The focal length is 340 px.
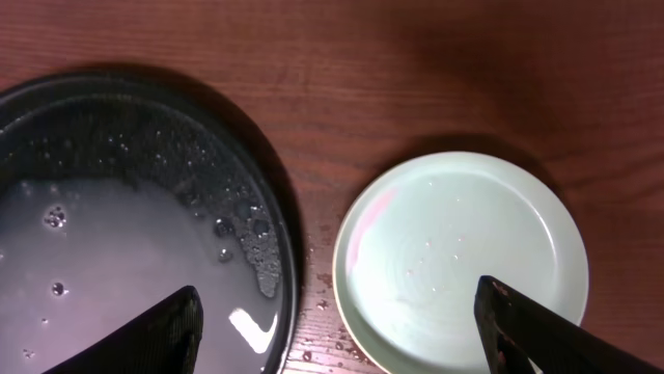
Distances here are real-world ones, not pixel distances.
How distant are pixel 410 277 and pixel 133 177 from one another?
0.854 ft

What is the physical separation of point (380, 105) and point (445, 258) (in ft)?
0.460

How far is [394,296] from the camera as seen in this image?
284 mm

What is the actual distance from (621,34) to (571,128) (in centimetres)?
8.5

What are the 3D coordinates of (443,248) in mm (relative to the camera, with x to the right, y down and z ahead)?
(96, 53, 281)

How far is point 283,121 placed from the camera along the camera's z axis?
296mm

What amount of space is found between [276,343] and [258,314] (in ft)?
0.094

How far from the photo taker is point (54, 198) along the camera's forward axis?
30.8cm

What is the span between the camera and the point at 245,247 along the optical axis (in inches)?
11.48

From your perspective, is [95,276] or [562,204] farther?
[95,276]

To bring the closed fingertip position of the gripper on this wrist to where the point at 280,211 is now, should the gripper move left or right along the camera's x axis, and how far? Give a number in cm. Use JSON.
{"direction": "left", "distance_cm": 4.0}

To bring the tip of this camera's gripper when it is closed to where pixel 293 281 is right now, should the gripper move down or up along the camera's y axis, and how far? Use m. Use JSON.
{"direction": "down", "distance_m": 0.046}

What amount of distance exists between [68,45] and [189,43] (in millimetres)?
118

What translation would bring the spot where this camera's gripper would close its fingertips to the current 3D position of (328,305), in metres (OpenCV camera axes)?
(0.000, 0.070, 0.199)

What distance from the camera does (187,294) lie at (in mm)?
88

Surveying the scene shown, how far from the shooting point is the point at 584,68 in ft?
0.903

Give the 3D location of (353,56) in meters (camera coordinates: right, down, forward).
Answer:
(0.021, -0.111, 0.290)

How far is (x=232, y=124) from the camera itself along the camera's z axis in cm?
29.9

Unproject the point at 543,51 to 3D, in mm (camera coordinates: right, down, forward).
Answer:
(178, -112, 278)

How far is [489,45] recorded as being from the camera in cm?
28.1

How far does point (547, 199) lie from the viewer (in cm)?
25.9

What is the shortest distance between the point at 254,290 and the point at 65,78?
0.249 meters

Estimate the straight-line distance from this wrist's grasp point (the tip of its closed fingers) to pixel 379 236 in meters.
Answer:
0.194
